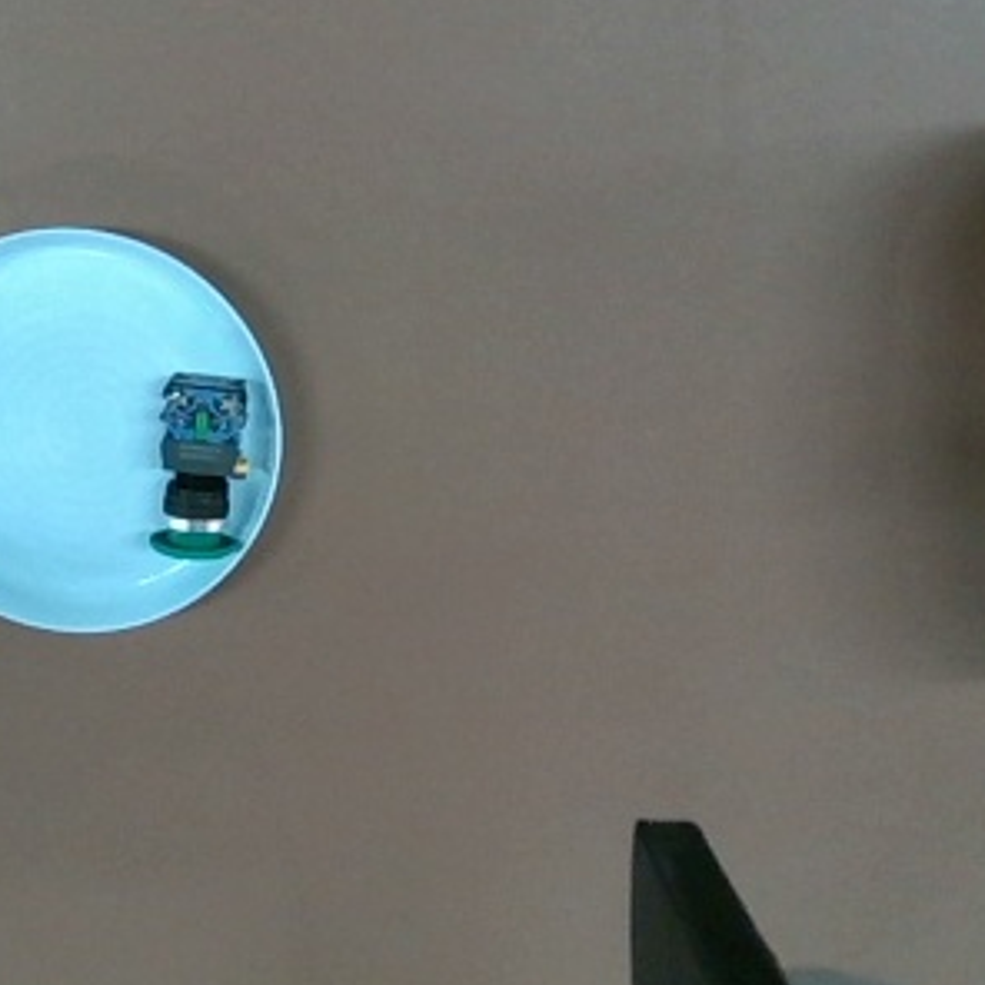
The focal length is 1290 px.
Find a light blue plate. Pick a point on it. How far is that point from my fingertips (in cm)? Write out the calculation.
Where the fingertips would meet: at (259, 848), depth ≈ 16.4 cm
Light blue plate: at (21, 371), depth ≈ 57.6 cm
Forward = object depth - fingertip depth = 57.6 - 16.4 = 41.2 cm
Right of the fingertips ≈ -13.2 cm
Down from the fingertips ≈ -5.8 cm
Straight-line distance = sqrt(forward^2 + right^2 + down^2) = sqrt(41.2^2 + (-13.2)^2 + (-5.8)^2) = 43.6 cm
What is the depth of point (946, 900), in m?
0.613
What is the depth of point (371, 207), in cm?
56.2
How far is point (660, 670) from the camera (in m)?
0.597
